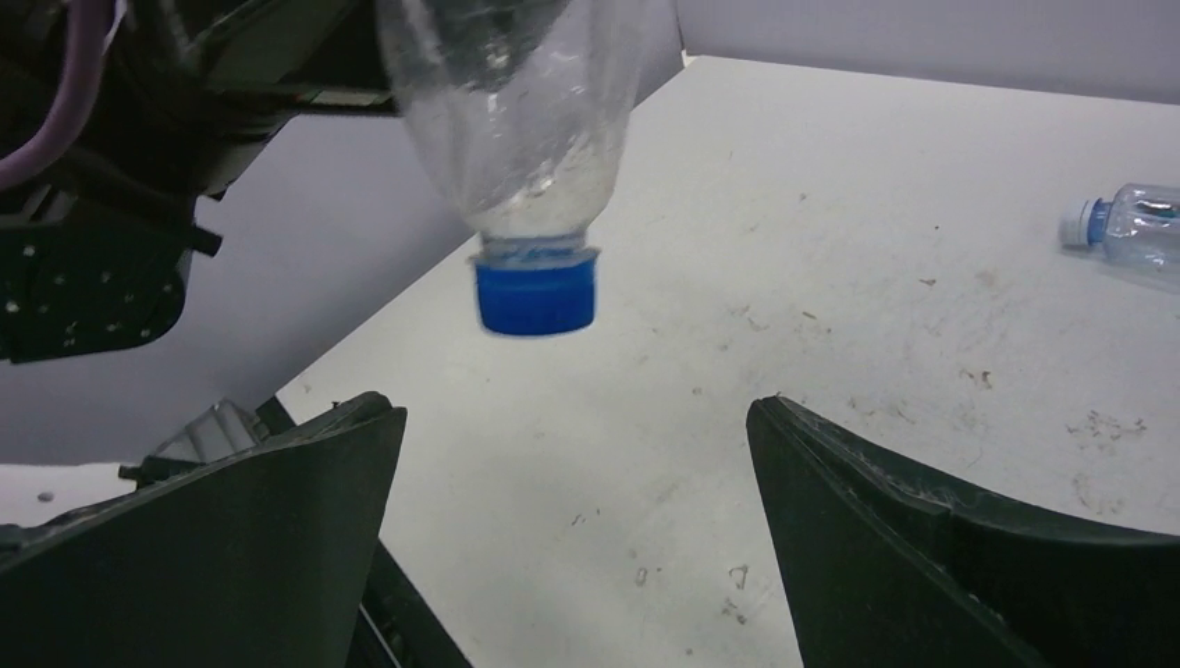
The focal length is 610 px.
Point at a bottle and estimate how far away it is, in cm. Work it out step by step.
Location: (1129, 223)
Opposite edges: (1119, 191), (1119, 263)
Size in the image = 263 − 191 = 72 px
True size ≈ 4.9 cm
Distance = focal length × true size / size in the image = 610 × 4.9 / 72 = 41.5 cm
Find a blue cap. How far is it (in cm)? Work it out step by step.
Location: (535, 299)
Opposite edges: (480, 301), (595, 295)
Size in the image = √((595 − 480)² + (301 − 295)²) = 115 px
True size ≈ 2.7 cm
Distance = focal length × true size / size in the image = 610 × 2.7 / 115 = 14.3 cm
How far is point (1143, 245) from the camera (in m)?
0.401
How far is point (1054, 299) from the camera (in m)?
0.417
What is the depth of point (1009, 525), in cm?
6.9
